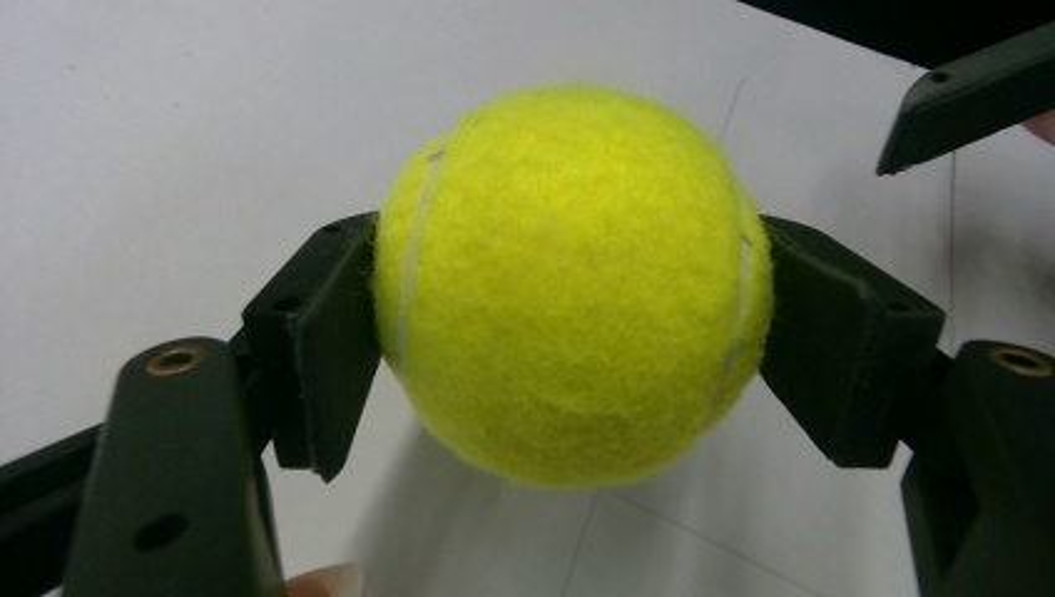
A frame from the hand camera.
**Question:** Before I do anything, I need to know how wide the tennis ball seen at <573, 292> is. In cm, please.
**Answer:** 5.2

